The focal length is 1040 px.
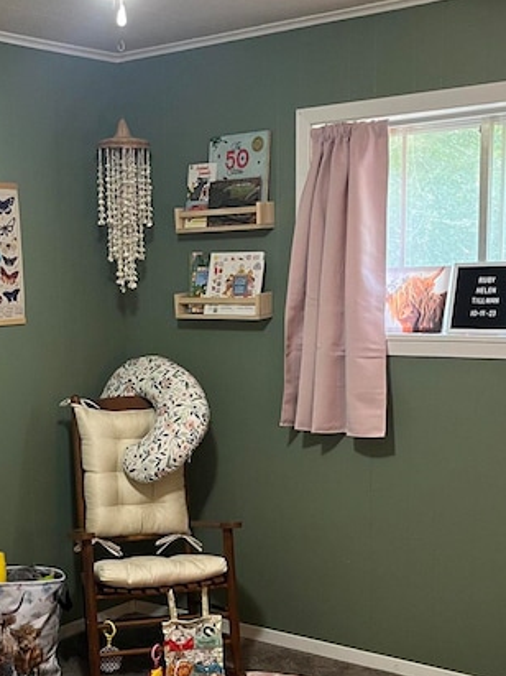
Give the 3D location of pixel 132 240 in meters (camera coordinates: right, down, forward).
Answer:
(-0.53, -0.42, 4.53)

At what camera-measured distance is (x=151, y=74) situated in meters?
4.57

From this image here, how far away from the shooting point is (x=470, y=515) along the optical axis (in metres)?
3.84

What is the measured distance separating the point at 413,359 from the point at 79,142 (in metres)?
1.72

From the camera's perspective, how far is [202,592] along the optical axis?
3841mm

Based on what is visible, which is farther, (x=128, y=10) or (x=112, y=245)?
(x=112, y=245)

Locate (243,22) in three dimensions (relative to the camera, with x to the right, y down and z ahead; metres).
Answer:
(-0.04, -1.19, 4.09)

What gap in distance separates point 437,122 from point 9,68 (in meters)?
1.68

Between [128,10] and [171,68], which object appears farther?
[171,68]

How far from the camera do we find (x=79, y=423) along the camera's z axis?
4103 millimetres

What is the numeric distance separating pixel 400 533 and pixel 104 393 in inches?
53.9

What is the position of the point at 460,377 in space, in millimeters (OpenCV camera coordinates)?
(749, 148, 3841)

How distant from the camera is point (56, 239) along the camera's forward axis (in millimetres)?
4383

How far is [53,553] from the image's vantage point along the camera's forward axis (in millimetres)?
4357

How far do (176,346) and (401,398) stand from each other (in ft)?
3.60

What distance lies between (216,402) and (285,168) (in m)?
1.02

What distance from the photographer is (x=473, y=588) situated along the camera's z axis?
3.84m

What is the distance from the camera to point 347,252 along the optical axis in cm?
396

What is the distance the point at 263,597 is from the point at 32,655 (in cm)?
108

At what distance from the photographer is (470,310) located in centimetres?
385
